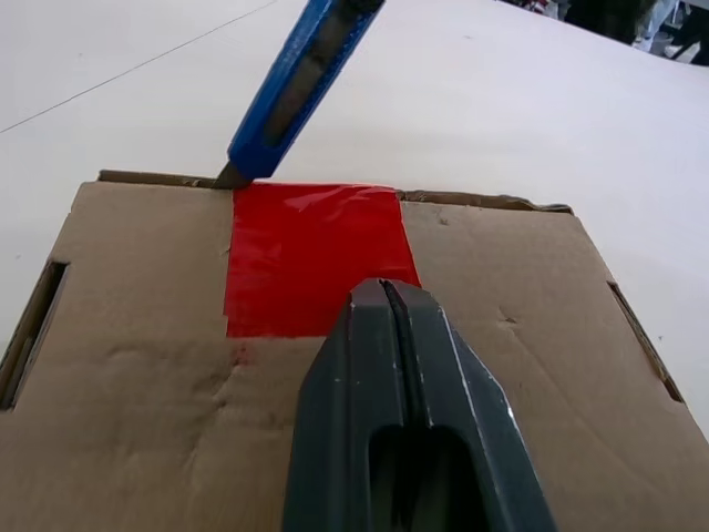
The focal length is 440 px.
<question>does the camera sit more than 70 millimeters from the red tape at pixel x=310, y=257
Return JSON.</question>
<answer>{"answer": true}</answer>
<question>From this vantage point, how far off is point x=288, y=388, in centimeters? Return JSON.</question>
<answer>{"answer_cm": 8.6}</answer>
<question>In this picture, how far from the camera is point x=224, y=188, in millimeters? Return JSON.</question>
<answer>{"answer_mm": 121}</answer>
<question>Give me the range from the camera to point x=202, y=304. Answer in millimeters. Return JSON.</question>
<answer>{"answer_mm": 97}</answer>
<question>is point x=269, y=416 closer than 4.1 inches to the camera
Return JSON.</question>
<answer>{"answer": true}</answer>
